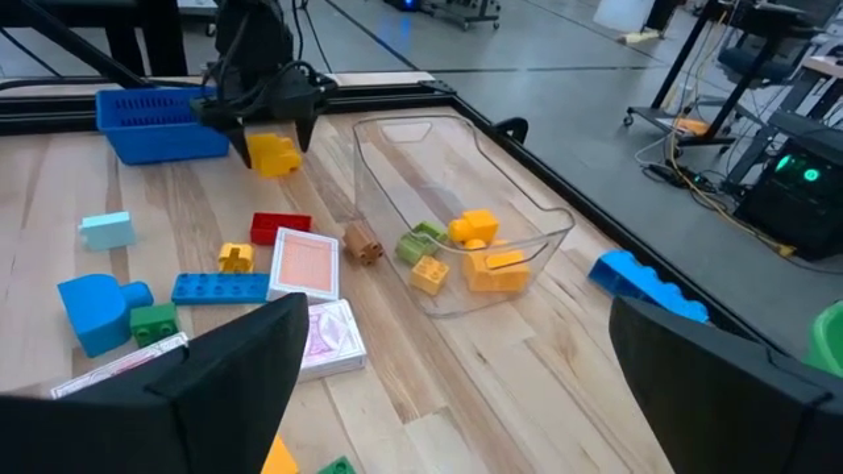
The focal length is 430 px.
Operator: From the tips of the fingers, how far forward along the approach axis is the green brick at (x=153, y=321)? Tell me briefly.
Robot: Close to 204mm.
Operator: From the tips of the fingers, how far forward along the approach axis is the yellow brick at (x=428, y=274)? Tell me briefly.
Robot: Close to 286mm.
Operator: gripper has to go right for the green brick at (x=153, y=321)?
Robot: no
